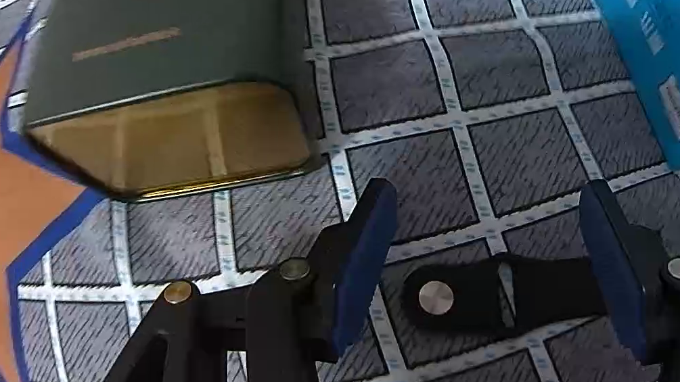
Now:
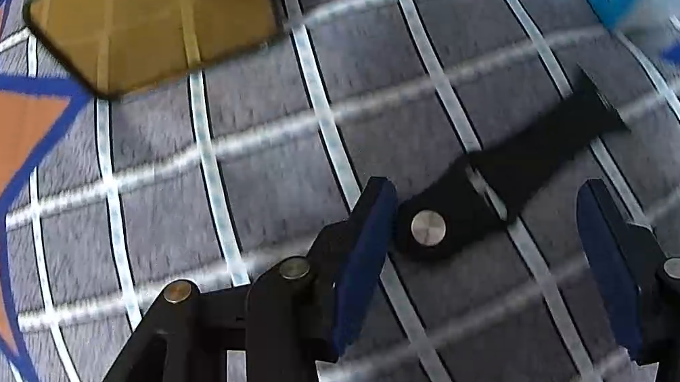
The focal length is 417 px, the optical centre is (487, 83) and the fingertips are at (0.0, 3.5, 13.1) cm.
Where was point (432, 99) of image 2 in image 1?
[478, 244]
